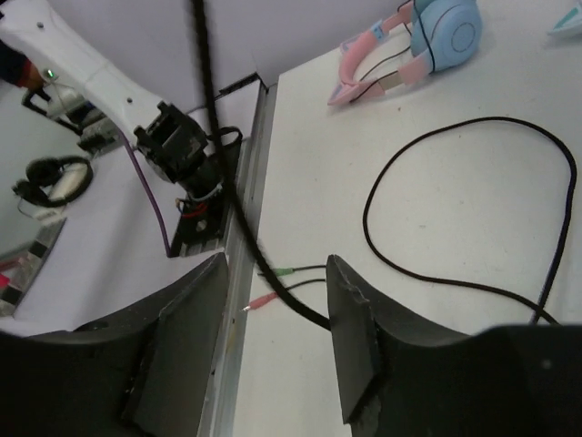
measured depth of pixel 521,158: 349 millimeters
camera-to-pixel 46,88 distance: 826 millimeters
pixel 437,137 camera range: 417 millimeters
